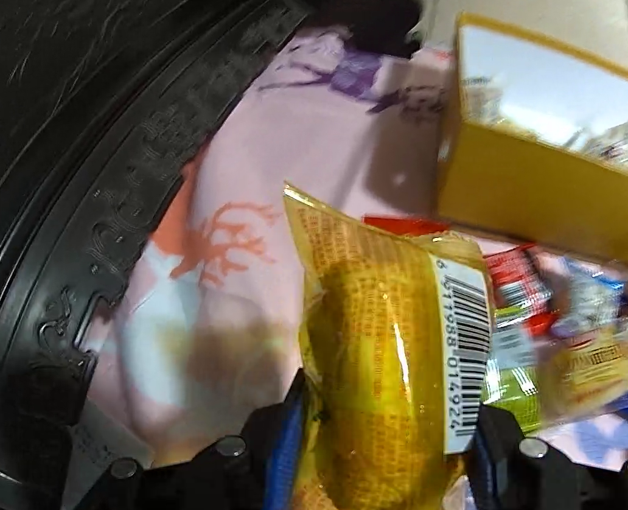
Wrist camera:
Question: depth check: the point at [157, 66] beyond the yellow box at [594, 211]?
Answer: yes

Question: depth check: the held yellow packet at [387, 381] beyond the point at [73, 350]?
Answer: no

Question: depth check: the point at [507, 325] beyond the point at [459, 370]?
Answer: yes

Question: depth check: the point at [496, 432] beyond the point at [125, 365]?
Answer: no

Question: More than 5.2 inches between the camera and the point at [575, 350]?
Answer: yes

